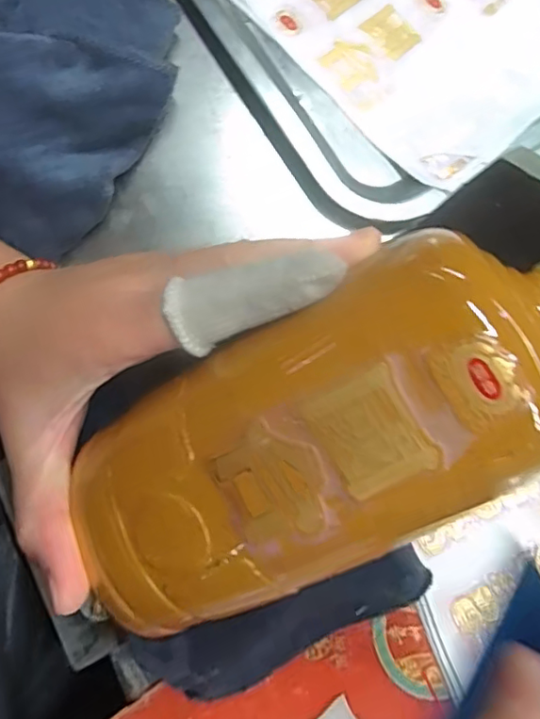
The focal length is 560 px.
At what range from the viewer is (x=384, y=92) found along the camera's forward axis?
0.305m

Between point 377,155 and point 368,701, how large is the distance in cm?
26.6

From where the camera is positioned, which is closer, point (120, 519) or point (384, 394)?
point (384, 394)

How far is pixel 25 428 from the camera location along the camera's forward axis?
8.57 inches

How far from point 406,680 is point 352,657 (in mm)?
25

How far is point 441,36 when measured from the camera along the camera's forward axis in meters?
0.307

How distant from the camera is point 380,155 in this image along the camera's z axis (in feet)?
1.012

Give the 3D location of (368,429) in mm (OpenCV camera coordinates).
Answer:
(26, 16, 165)

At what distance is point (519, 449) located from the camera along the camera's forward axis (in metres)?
0.176

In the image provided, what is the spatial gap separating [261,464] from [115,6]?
0.257 meters

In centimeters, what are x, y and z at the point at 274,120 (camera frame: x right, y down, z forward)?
(0.3, -13.5, 29.5)

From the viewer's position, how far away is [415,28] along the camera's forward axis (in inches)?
12.06

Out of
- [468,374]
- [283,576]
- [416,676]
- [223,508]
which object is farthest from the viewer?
[416,676]

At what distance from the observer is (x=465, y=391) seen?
0.512 ft

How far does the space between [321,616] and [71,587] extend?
12.3cm

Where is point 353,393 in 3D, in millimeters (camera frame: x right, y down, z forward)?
(23, 7, 164)

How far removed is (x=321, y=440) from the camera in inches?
6.64

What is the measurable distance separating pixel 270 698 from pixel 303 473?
6.74 inches

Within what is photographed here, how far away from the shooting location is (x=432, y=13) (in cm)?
30.7

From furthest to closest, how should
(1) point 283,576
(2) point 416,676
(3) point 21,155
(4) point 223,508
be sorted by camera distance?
(2) point 416,676
(3) point 21,155
(1) point 283,576
(4) point 223,508

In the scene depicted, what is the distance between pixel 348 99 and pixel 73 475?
0.243 meters

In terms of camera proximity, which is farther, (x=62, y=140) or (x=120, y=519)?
(x=62, y=140)

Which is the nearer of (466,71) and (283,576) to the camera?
(283,576)
